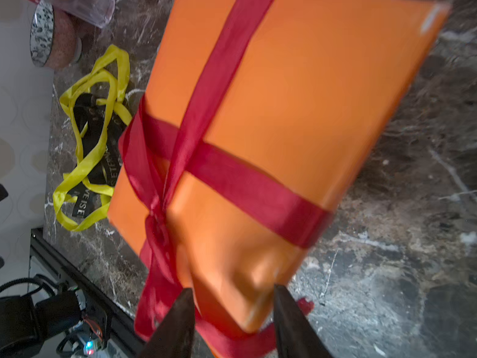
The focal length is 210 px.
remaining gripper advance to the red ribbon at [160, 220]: 3.9cm.
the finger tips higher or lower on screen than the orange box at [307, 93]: Lower.
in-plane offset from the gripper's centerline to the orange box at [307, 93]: Right 3.1cm, up 7.9cm.
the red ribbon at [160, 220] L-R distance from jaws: Left 4.6cm.
